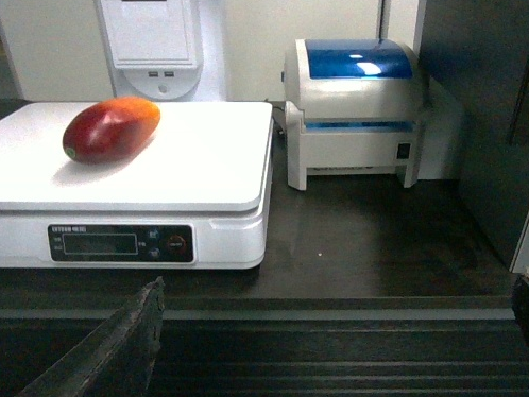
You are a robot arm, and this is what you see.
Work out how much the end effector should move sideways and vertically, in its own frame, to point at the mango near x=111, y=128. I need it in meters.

Left by 0.187 meters, down by 0.077 meters.

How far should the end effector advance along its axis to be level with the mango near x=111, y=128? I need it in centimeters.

30.2 centimeters.

